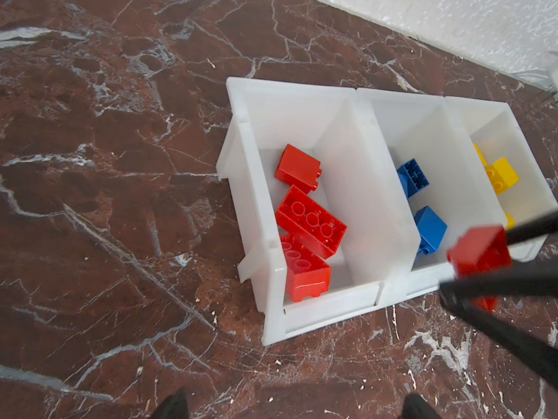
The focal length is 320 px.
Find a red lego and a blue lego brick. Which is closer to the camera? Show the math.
Red lego: at (303, 217), depth ≈ 29.6 cm
Blue lego brick: at (433, 229), depth ≈ 33.5 cm
Comparison: 29.6 < 33.5
Closer to the camera: red lego
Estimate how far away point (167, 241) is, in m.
0.26
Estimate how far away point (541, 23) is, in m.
0.58
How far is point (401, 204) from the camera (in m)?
0.26
